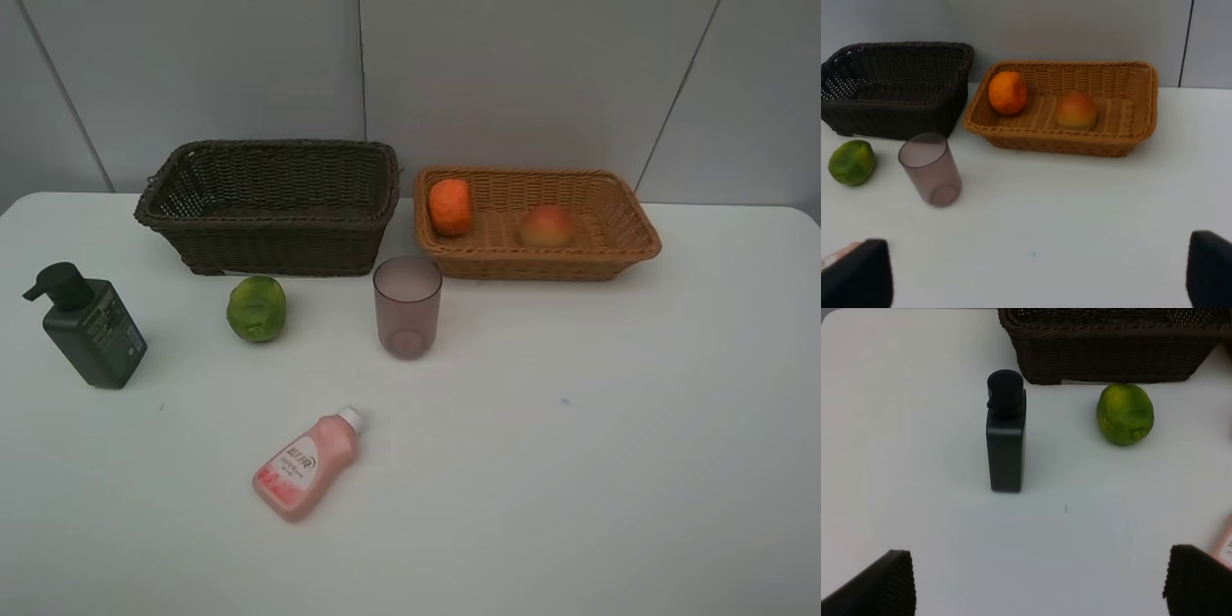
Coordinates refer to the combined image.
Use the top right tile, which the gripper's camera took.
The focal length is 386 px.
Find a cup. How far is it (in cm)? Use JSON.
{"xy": [931, 168], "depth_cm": 51.7}
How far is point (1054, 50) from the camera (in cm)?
69.5
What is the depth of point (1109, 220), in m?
0.520
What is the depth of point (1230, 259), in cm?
9.7
